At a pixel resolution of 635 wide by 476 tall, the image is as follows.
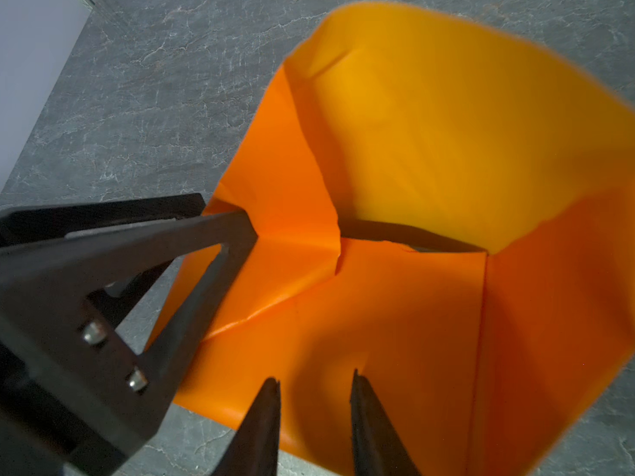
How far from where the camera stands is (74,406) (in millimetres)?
76

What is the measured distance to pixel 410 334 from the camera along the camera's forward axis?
0.101m

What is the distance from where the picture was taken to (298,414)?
101 mm

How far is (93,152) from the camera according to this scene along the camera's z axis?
390mm

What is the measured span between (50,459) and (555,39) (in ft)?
1.254

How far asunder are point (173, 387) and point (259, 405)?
0.136ft

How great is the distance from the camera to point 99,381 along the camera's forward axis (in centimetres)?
7.9

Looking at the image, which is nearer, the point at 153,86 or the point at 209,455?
the point at 209,455

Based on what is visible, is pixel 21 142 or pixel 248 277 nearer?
pixel 248 277

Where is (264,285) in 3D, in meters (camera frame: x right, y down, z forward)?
(-0.021, 0.018, 0.118)

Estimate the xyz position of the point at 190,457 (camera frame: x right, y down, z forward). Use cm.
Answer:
(-10.6, 17.0, 24.6)

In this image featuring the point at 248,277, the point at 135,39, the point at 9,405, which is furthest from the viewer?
the point at 135,39

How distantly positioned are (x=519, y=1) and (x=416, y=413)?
1.128ft

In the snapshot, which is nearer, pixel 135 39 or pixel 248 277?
pixel 248 277

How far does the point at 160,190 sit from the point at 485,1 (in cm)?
38.4

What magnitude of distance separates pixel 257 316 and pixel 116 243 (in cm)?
5.4

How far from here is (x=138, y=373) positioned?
9.1 cm

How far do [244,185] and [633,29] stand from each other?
333 millimetres

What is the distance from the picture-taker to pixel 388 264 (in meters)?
0.112

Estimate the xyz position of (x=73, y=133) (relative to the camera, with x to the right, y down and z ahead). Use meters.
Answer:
(-0.357, -0.144, 0.416)

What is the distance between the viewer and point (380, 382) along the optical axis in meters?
0.099

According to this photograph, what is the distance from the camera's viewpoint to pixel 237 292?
0.120 metres

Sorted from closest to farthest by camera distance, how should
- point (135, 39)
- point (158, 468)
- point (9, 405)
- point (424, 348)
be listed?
point (9, 405) < point (424, 348) < point (158, 468) < point (135, 39)
